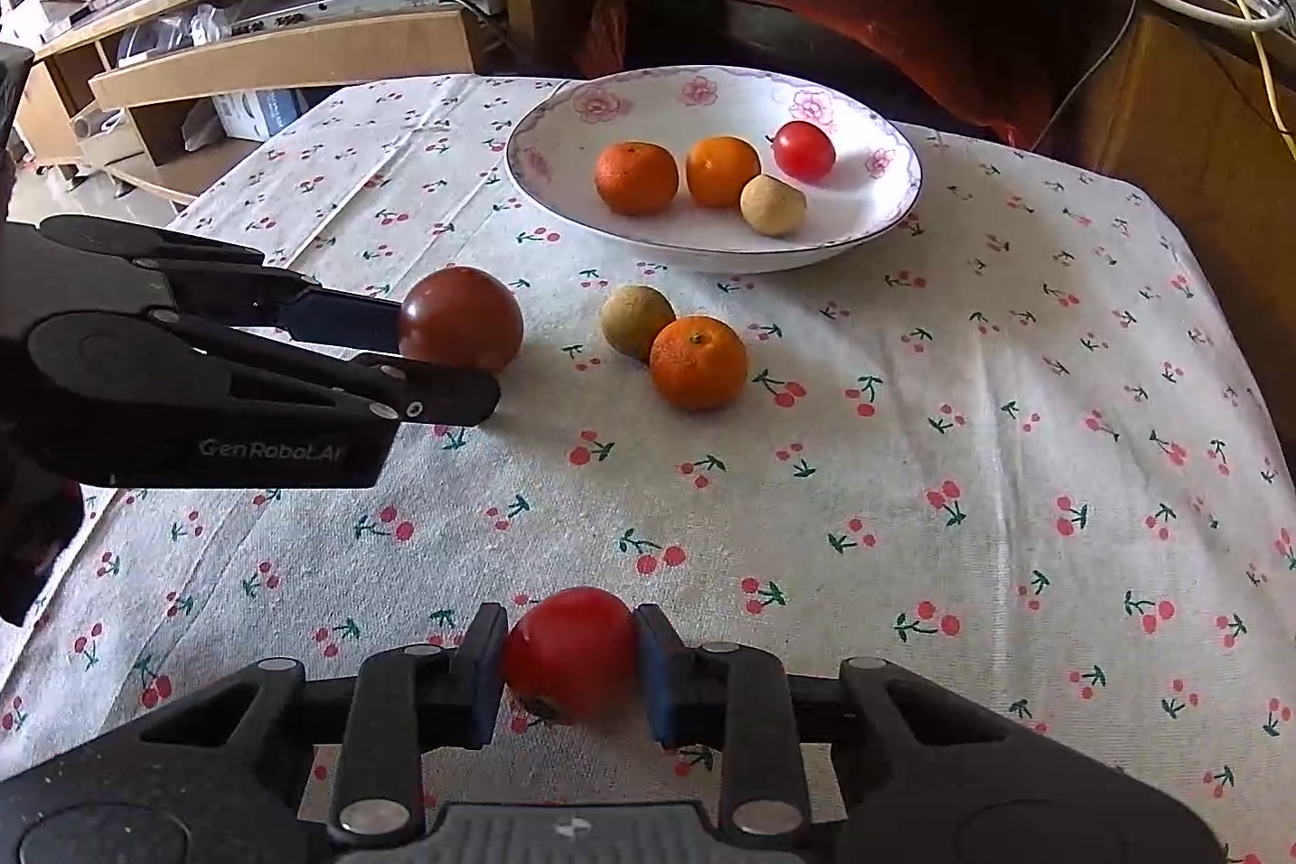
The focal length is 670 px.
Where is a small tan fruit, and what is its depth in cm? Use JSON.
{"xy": [635, 312], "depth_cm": 22.1}
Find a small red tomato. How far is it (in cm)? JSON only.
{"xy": [801, 149], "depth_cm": 26.9}
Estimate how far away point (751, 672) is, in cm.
8.9
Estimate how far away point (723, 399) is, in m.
0.206
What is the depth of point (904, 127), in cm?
31.5
